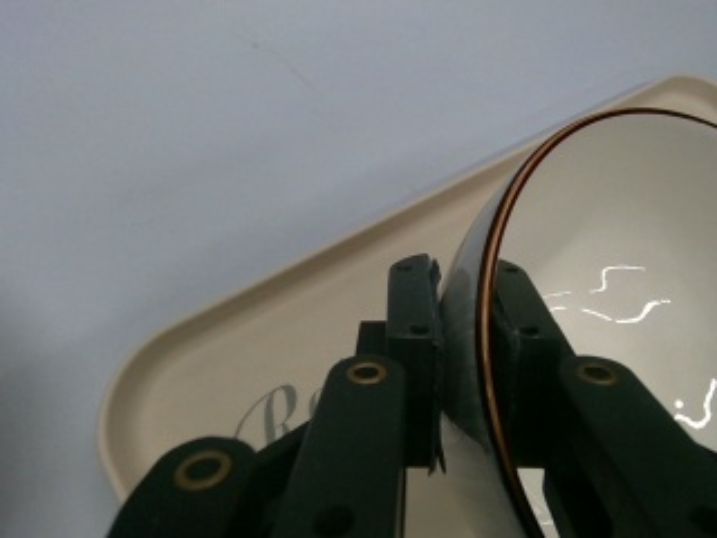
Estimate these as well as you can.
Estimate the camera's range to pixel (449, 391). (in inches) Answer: It's roughly 2.9 in from the lens.
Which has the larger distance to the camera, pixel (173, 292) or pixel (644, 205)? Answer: Pixel (173, 292) sits farther back.
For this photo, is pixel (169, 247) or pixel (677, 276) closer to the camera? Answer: Pretty sure it's pixel (677, 276).
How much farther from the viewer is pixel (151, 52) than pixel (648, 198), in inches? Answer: Roughly 5.7 in farther from the camera.
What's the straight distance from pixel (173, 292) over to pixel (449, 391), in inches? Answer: It's about 5.8 in.
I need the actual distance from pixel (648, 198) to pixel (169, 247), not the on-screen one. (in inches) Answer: Somewhere around 6.8 in.
